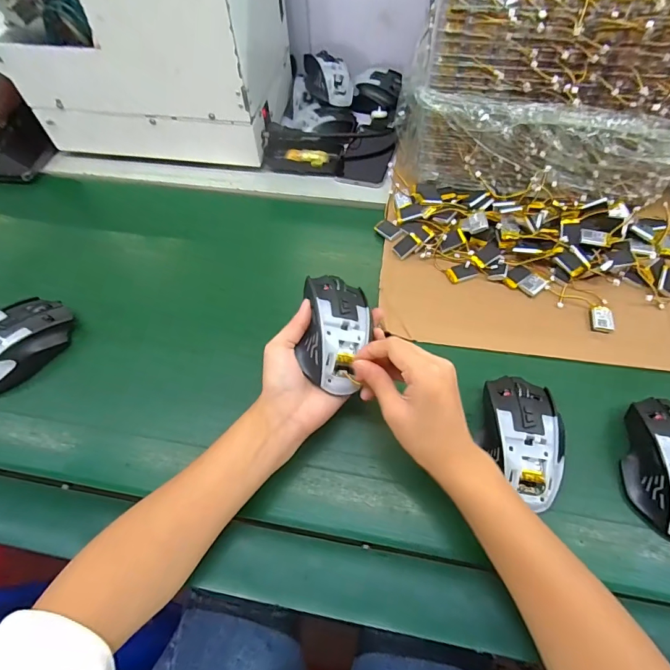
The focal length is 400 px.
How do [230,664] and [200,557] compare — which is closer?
[200,557]

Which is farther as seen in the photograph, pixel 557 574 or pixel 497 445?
pixel 497 445

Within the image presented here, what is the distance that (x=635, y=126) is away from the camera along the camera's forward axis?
432mm

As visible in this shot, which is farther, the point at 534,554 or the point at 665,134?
the point at 665,134

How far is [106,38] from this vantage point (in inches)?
18.51

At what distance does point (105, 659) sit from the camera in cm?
26.2

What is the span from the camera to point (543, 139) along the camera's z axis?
1.455 feet

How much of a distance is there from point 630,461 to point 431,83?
1.396 ft

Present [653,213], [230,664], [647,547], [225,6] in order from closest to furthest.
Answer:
[647,547] < [230,664] < [225,6] < [653,213]

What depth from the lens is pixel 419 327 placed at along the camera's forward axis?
0.44 meters

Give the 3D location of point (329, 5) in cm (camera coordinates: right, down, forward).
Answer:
(-0.9, -51.3, 62.2)

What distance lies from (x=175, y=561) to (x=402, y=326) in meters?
0.30

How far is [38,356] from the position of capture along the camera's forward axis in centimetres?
42.5

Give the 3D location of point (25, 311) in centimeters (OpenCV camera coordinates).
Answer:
(-34.3, -2.6, 44.2)

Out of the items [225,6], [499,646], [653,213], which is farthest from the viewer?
[653,213]

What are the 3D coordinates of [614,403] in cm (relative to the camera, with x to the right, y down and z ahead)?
(31.1, 7.7, 44.5)

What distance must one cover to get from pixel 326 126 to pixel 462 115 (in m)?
0.24

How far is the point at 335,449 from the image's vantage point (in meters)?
0.38

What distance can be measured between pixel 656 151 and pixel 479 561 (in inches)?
18.70

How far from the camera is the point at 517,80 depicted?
420 mm

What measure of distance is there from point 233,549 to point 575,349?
385 millimetres

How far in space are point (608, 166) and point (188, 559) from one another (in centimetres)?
59.7

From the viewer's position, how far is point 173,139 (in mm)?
566
